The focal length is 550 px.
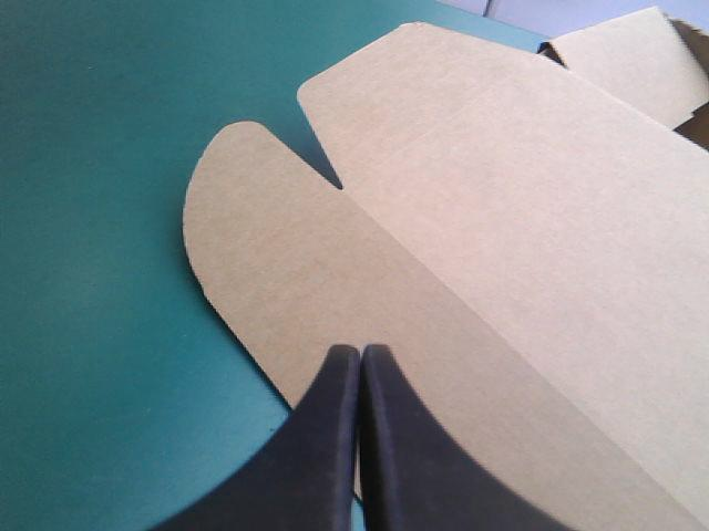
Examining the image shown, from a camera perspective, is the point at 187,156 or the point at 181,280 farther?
the point at 187,156

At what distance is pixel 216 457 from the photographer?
0.830 ft

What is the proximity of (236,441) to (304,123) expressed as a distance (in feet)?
0.919

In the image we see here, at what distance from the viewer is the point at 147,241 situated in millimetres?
338

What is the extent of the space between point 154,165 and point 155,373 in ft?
0.557

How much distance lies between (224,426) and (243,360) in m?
0.038

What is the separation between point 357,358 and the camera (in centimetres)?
10.9

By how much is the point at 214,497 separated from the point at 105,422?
220 mm

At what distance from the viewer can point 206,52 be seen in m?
0.513

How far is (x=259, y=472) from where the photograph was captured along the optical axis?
0.072m

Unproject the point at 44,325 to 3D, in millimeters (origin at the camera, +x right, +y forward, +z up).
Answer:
(-158, 284, -44)

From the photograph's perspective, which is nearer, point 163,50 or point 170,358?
point 170,358

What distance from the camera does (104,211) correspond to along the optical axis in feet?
1.145

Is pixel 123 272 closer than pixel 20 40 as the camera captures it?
Yes

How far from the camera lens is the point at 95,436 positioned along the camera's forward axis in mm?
250

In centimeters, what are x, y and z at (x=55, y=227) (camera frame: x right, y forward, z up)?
(-17.9, 33.2, 0.7)

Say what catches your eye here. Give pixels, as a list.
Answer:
- lid panel (510, 211)

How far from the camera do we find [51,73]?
17.49 inches
